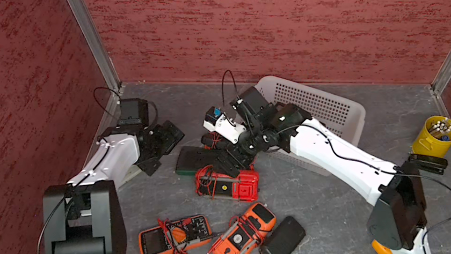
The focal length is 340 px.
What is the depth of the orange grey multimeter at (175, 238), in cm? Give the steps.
Physical size ≈ 17.6 cm
Opposite edges: (139, 248), (211, 228)
Size in the image = √((211 − 139)² + (248 − 228)²) = 75 px
Distance from the camera = focal length × physical size ÷ size in the image = 340 × 17.6 ÷ 75 = 79.8 cm
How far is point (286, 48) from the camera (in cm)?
114.7
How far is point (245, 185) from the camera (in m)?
0.902
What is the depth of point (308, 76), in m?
1.250
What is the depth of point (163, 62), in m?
1.195
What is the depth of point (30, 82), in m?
0.816
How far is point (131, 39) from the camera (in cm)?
112.2
